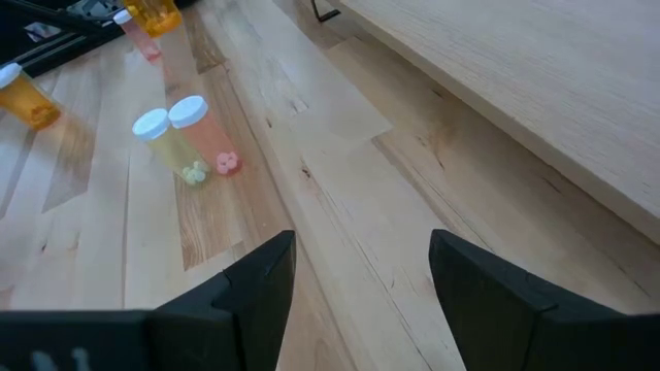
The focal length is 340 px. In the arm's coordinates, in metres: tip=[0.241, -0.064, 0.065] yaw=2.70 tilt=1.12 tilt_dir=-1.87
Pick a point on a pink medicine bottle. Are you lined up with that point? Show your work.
Pink medicine bottle: pixel (191, 117)
Where the gripper would land if lowered vertically: (401, 324)
Error right in the picture ≈ -0.114 m
Error up in the picture ≈ 0.124 m
Picture right, in the arm's axes = (cos(yaw), sin(yaw)) = (cos(2.70), sin(2.70)) = (-0.904, 0.427)
Picture up, in the arm's axes = (-sin(yaw), cos(yaw)) = (-0.427, -0.904)
Move = error right × picture right + error up × picture up = -0.114 × (-0.904, 0.427) + 0.124 × (-0.427, -0.904) = (0.050, -0.161) m
Goal = tip + move = (0.241, -0.064) + (0.050, -0.161) = (0.291, -0.225) m
Length of the move = √(0.050² + (-0.161)²) = 0.169 m
Lined up (within 0.02 m)? 0.169 ≥ 0.02, so no
